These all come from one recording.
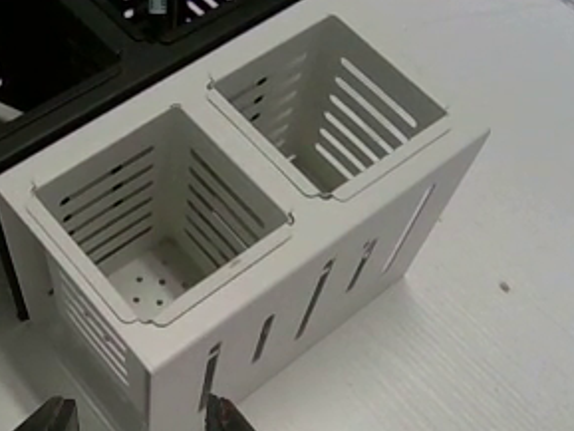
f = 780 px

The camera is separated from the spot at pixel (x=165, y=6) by 42.3 cm.
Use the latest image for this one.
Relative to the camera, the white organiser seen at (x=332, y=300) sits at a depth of 38.3 cm.
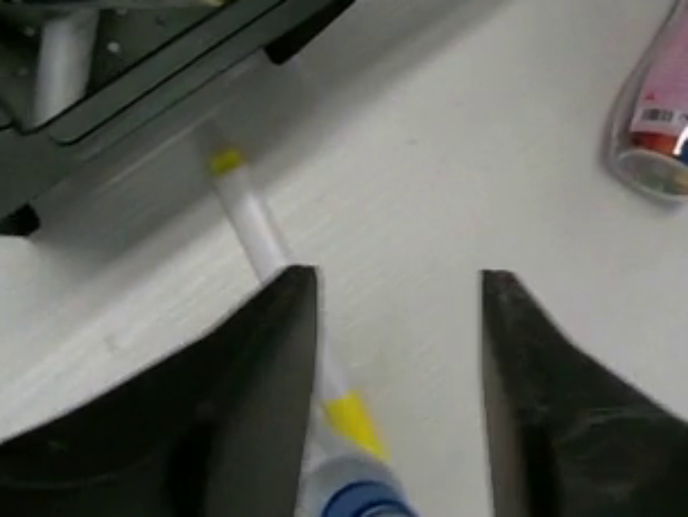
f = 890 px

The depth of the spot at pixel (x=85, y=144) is 17.2 cm.
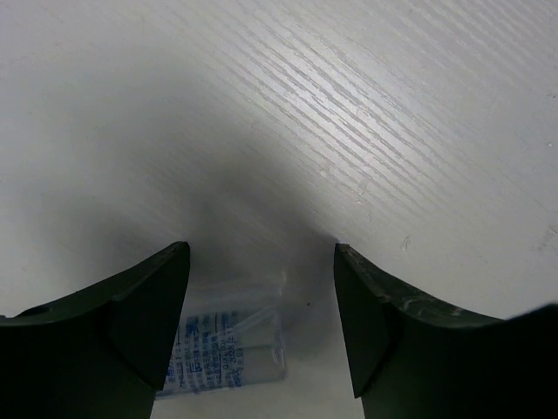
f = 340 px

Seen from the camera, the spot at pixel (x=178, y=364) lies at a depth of 15.5 cm.
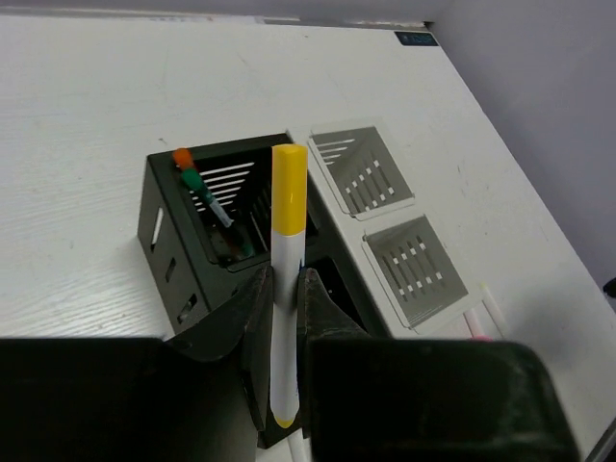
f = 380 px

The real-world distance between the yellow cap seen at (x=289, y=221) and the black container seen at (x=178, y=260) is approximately 13.3 cm.
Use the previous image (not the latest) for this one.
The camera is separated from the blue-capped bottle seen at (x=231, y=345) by 16.0 cm.
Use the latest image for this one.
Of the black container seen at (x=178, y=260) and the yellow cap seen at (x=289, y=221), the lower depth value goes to the yellow cap.
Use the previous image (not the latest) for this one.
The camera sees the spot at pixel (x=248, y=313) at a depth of 16.0 cm.
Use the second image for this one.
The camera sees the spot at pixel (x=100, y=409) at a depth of 9.1 cm.
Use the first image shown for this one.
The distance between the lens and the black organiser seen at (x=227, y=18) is 37.6 cm.
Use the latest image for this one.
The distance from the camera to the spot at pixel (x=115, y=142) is 37.2 cm.
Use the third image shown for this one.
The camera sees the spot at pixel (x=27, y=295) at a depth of 15.6 cm.
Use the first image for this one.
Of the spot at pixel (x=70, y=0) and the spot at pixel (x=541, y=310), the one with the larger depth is the spot at pixel (x=541, y=310).
